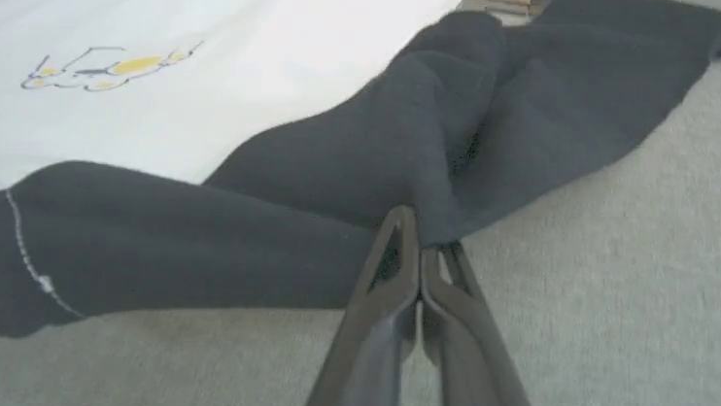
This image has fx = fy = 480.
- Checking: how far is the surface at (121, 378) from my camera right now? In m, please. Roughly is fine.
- 0.20 m
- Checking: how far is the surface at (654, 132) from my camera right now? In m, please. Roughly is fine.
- 0.23 m
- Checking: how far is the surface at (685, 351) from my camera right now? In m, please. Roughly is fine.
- 0.18 m
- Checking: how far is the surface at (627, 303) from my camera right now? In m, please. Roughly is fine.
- 0.19 m
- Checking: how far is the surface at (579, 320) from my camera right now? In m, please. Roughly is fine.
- 0.19 m
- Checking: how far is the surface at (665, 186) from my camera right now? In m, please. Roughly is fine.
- 0.22 m
